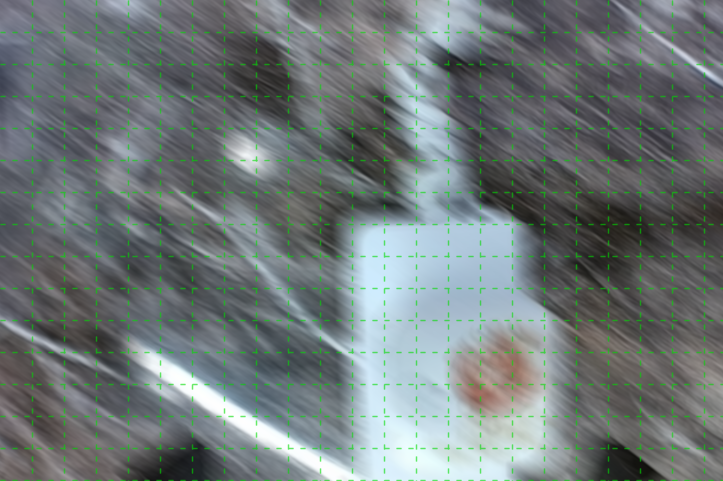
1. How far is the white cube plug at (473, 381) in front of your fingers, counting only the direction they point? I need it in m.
0.037
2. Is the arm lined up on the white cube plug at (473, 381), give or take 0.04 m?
yep
